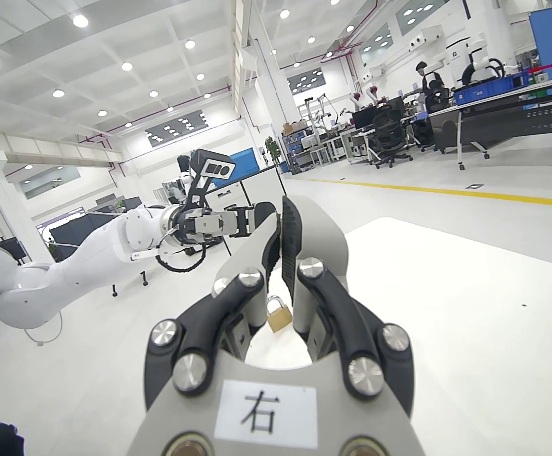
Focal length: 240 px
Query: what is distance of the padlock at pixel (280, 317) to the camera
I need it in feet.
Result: 1.4
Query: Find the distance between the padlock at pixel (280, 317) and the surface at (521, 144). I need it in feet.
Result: 12.0
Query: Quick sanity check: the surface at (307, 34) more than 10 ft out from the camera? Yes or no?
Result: Yes.
